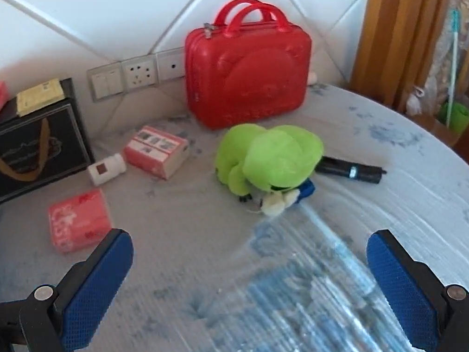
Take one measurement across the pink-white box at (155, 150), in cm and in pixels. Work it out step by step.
Actual span ≈ 9.4 cm
Edges: (145, 172), (164, 132)
Apparent span = √((164 - 145)² + (172 - 132)²) = 44 px
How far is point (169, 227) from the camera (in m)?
0.479
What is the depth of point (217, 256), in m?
0.445
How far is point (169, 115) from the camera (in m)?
0.743
